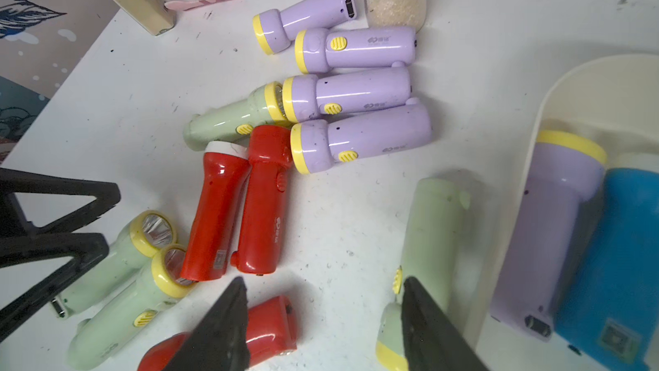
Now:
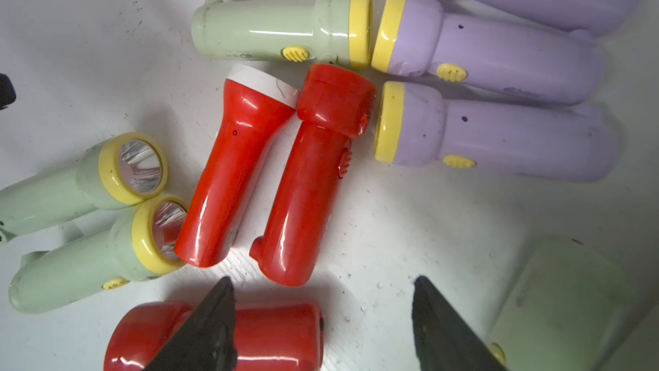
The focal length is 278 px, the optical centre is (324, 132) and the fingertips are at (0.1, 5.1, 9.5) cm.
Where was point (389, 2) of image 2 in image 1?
[285, 83]
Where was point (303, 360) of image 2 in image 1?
[278, 335]
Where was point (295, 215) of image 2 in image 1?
[255, 221]
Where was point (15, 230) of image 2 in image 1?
[74, 307]
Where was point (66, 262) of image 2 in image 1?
[108, 314]
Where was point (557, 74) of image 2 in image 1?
[385, 88]
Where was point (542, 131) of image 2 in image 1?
[383, 119]
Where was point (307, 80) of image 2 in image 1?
[250, 138]
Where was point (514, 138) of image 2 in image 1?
[367, 129]
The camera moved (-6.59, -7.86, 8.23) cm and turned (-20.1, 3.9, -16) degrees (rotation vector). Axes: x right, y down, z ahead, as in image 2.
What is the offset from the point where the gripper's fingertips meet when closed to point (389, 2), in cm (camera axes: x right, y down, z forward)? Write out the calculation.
In image 1: (285, 83)
Lens distortion: small
Without the rotation = (285, 83) rotated by (20.1, -3.9, 16) degrees = (291, -43)
Shift in x = 291 - 389 = -98 px
Pixels from centre = 291 - 324 = -33 px
Depth = (focal length · move right - pixels from centre · move ahead) / shift = (278 · (-6.59) - (-33) · 8.23) / (-98) = (-1832.02 - (-271.59)) / (-98) = -1560.43 / (-98) = 15.9 cm
Right of the camera ≈ 3.7 cm
Down from the camera ≈ -6.9 cm
Offset = (right, down, depth) - fingertips = (3.7, -6.9, 15.9) - (0.1, 5.1, 9.5) = (3.6, -12.0, 6.4) cm
Between the fingers? no
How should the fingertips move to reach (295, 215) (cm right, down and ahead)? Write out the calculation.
In image 1: (255, 221)
Lens distortion: small
Without the rotation = (255, 221) rotated by (20.1, -3.9, 16) degrees = (229, 98)
Shift in y = 98 - 215 = -117 px
Pixels from centre = 98 - 132 = -34 px
Depth = (focal length · move down - pixels from centre · move ahead) / shift = (278 · (-7.86) - (-34) · 8.23) / (-117) = (-2185.08 - (-279.82)) / (-117) = -1905.26 / (-117) = 16.3 cm
Right of the camera ≈ -1.7 cm
Down from the camera ≈ 4.5 cm
Offset = (right, down, depth) - fingertips = (-1.7, 4.5, 16.3) - (0.1, 5.1, 9.5) = (-1.8, -0.6, 6.8) cm
Between the fingers? no
